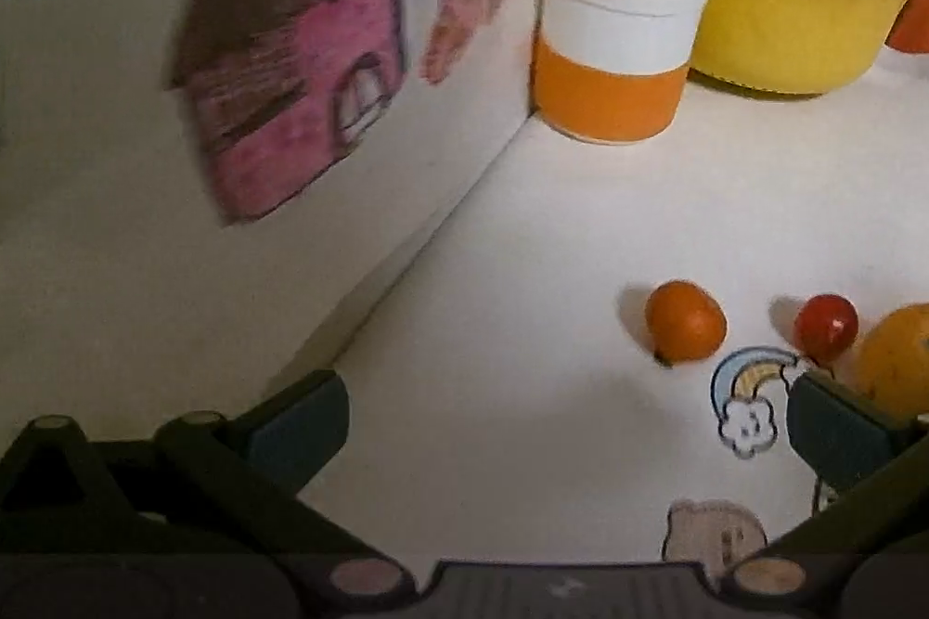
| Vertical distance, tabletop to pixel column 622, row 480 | 0.00 m |
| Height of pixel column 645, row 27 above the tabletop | 0.07 m |
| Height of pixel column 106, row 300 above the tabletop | 0.09 m |
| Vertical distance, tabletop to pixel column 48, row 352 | 0.09 m |
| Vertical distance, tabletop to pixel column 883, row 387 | 0.02 m |
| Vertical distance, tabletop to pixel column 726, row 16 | 0.06 m |
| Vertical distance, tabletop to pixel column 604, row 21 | 0.07 m |
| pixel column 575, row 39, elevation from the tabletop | 0.05 m |
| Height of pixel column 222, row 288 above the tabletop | 0.07 m |
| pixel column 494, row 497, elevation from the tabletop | 0.00 m |
